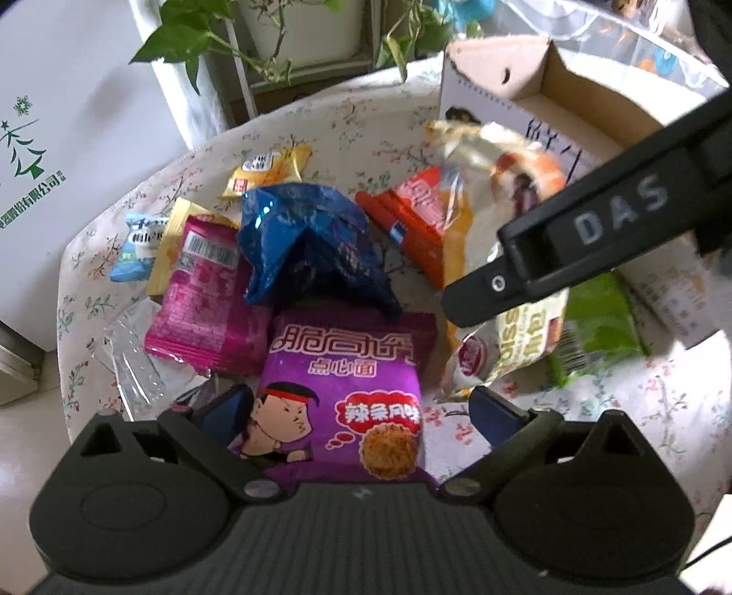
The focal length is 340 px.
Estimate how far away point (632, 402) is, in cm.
15.7
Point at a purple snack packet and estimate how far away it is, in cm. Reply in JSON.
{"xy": [342, 389], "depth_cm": 13.2}
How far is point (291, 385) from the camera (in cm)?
13.3
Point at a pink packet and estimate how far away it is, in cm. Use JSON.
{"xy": [201, 293], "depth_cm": 15.7}
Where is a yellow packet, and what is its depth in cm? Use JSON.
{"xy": [270, 169], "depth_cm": 25.2}
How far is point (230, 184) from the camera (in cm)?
24.0
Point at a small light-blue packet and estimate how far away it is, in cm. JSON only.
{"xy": [137, 248], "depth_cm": 18.3}
